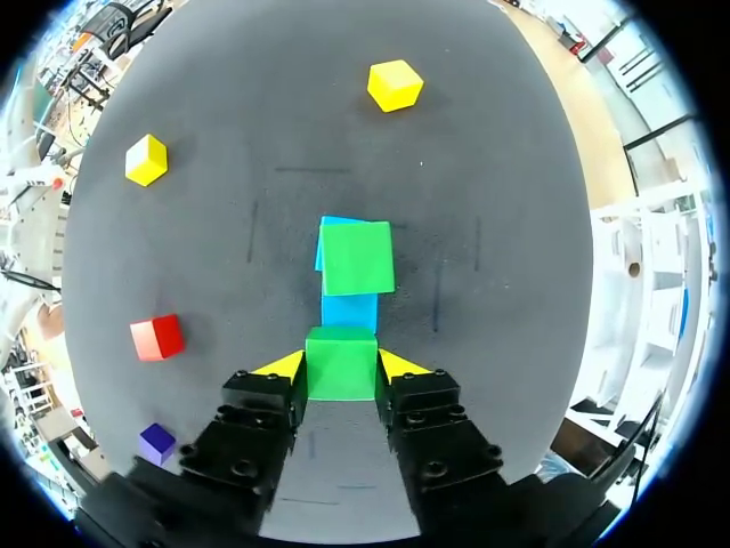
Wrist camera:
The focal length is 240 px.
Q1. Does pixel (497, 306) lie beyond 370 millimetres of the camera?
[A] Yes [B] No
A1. [B]

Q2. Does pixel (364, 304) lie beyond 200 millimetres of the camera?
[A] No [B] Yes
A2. [A]

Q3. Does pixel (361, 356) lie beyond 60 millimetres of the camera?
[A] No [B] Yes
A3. [B]

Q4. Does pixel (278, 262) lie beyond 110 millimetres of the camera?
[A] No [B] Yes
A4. [B]

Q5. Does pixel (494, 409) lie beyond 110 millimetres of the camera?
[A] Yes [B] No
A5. [A]

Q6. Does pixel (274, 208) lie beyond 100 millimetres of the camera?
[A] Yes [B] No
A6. [A]

